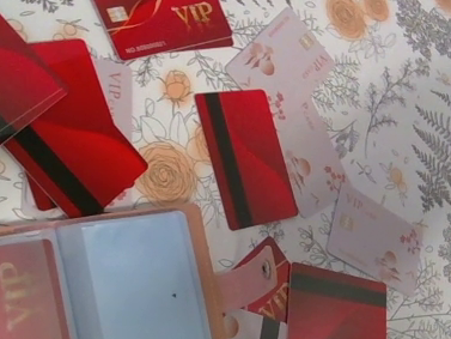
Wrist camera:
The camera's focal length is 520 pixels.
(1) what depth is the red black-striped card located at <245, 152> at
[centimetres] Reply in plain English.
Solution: Looking through the camera, the red black-striped card located at <245, 152> is about 32.2 cm away.
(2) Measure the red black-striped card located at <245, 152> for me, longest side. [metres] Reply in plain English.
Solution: The longest measurement of the red black-striped card located at <245, 152> is around 0.085 m.
